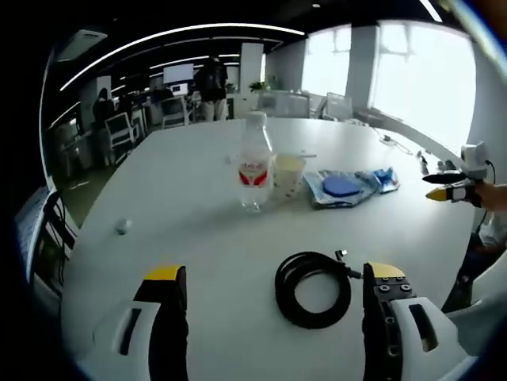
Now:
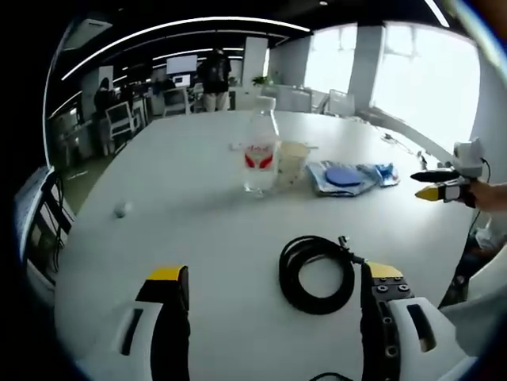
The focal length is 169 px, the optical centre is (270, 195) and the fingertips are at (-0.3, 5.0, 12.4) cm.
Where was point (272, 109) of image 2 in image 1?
[264, 124]
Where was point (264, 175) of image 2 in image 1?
[259, 191]
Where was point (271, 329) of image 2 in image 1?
[268, 344]
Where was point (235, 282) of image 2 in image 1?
[233, 299]
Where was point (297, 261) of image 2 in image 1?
[294, 277]
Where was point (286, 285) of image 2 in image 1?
[282, 301]
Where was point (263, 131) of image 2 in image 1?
[256, 147]
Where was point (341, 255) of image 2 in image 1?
[338, 271]
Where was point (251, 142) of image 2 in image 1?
[244, 160]
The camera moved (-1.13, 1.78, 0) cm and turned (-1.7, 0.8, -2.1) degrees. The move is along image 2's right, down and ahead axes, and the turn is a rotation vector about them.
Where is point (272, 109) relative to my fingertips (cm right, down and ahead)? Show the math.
Same point in image 1: (264, 124)
Lens distortion: small
With the camera's turn undone = (264, 124) rotated by (1.7, -0.8, 2.1) degrees = (264, 118)
Disparity in y = 118 - 109 = 9 px, too small to triangulate
Estimated depth ≈ 22.9 cm
Right of the camera ≈ 0.3 cm
Down from the camera ≈ -13.0 cm
From the fingertips = (right, down, depth) - fingertips = (0.3, -13.0, 22.9) - (-0.3, 5.0, 12.4) = (0.6, -18.0, 10.5) cm
Between the fingers? no
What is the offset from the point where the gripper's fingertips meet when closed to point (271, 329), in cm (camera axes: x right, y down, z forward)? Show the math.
Same point in image 1: (268, 344)
Lens distortion: too large to triangulate
Estimated depth ≈ 14.2 cm
Right of the camera ≈ 0.1 cm
Down from the camera ≈ 14.7 cm
From the fingertips = (right, down, depth) - fingertips = (0.1, 14.7, 14.2) - (-0.3, 5.0, 12.4) = (0.4, 9.7, 1.8) cm
Between the fingers? no
